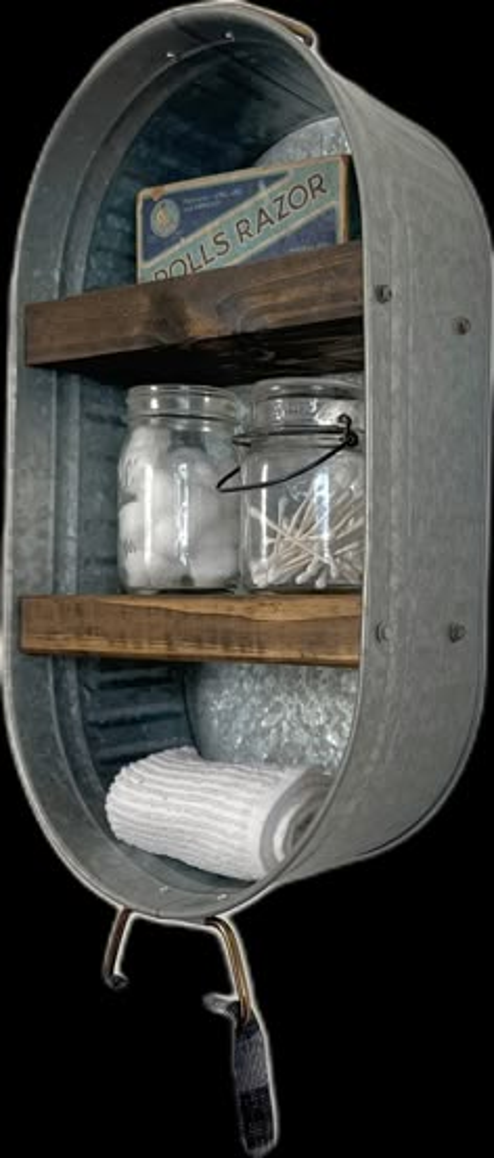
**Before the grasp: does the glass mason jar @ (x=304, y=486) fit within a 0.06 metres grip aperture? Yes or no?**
no

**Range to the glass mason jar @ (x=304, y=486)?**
about 182.0 centimetres

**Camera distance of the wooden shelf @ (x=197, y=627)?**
about 180.1 centimetres

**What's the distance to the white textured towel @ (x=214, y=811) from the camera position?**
about 181.8 centimetres

